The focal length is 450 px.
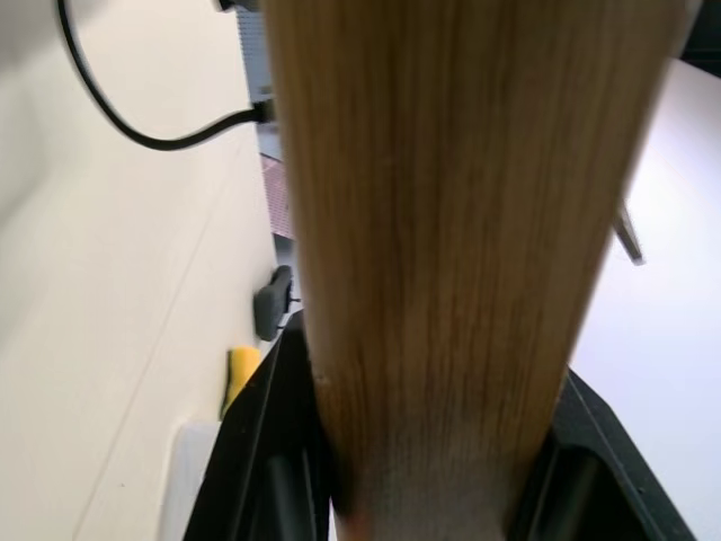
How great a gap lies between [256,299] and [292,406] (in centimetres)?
60.7

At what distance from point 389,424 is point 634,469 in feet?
0.106

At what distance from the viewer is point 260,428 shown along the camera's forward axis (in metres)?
0.061

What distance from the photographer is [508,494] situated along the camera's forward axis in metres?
0.065

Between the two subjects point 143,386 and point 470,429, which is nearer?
point 470,429

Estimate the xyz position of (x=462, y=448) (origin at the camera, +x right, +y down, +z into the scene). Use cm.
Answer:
(1.5, 2.4, 6.1)

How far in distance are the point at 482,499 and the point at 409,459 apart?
14 millimetres

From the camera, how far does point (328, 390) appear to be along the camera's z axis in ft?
0.193

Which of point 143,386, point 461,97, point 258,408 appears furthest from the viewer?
point 143,386

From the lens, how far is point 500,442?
0.060 m

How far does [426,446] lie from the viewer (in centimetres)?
6.1

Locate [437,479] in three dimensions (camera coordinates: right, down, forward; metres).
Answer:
(0.012, 0.030, 0.064)

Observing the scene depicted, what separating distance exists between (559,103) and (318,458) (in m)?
0.054

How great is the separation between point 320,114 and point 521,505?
0.062m

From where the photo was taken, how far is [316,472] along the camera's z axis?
6.2 cm

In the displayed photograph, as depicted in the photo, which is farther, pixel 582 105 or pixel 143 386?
pixel 143 386

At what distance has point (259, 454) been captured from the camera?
0.189 feet

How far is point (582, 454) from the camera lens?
2.30 inches

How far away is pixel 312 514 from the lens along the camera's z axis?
62 mm

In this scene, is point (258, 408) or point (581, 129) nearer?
point (581, 129)

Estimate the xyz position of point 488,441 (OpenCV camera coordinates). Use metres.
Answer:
(0.018, 0.023, 0.060)

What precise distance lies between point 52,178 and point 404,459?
21.4 centimetres

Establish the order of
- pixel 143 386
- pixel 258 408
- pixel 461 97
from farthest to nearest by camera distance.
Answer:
pixel 143 386
pixel 258 408
pixel 461 97
